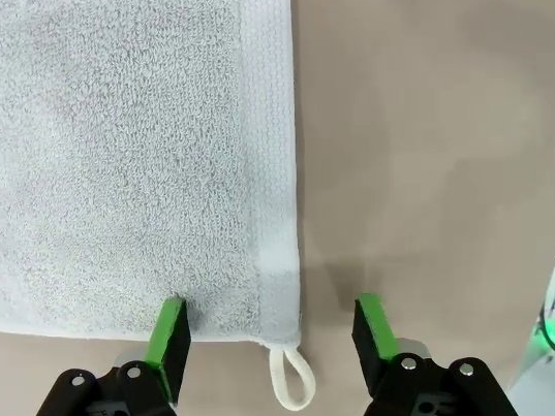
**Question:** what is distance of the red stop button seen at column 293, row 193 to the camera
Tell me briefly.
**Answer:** I can't answer that: there isn't a red stop button in the photo.

